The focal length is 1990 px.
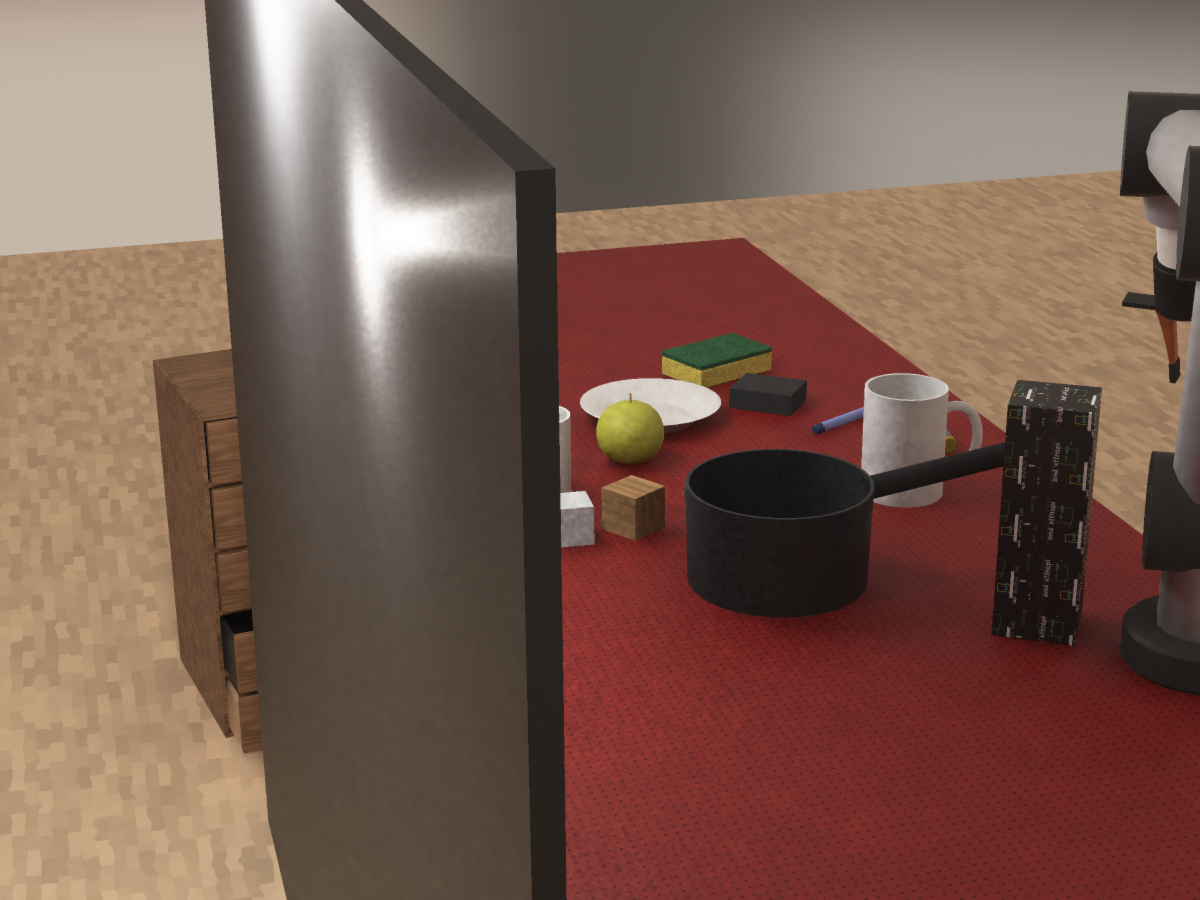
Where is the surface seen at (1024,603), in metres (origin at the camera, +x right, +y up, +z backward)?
(0.362, -0.131, -1.694)

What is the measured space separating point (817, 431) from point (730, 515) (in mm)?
465

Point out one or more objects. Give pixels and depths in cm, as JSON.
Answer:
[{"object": "block", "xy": [576, 519], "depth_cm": 188.8}, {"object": "plate", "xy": [659, 393], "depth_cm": 227.2}]

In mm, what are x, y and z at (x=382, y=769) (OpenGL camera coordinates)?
(-183, -269, -1672)

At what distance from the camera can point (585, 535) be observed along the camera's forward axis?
1896mm

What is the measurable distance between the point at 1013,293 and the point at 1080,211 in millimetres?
1022

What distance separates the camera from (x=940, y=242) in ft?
20.440

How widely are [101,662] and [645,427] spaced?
184.3 centimetres

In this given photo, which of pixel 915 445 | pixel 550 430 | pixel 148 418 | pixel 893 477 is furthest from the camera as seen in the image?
pixel 148 418

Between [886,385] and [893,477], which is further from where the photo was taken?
[886,385]

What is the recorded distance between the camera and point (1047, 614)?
1.691 m

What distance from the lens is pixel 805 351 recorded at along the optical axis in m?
2.446

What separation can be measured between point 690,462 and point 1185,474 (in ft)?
2.108

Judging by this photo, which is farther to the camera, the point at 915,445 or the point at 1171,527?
the point at 915,445

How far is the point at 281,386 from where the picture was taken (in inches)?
85.39

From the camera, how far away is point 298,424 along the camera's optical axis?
6.687 feet

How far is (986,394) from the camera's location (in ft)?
16.079

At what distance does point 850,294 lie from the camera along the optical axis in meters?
5.709
